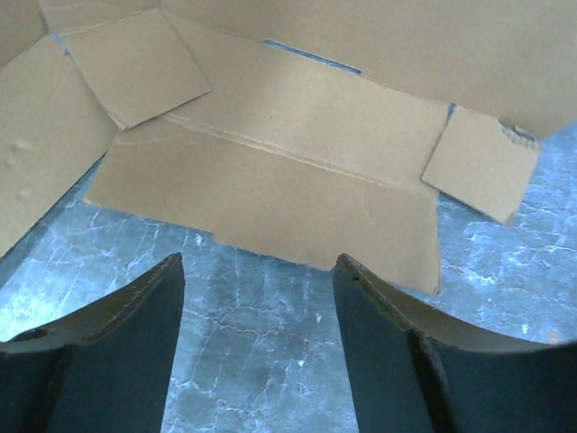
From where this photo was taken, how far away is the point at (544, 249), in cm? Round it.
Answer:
approx. 24 centimetres
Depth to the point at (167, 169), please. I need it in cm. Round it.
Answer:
approx. 19 centimetres
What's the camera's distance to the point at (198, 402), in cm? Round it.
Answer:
approx. 18 centimetres
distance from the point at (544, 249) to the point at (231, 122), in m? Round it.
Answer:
approx. 0.20 metres
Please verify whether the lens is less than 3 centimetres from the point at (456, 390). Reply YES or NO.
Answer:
NO
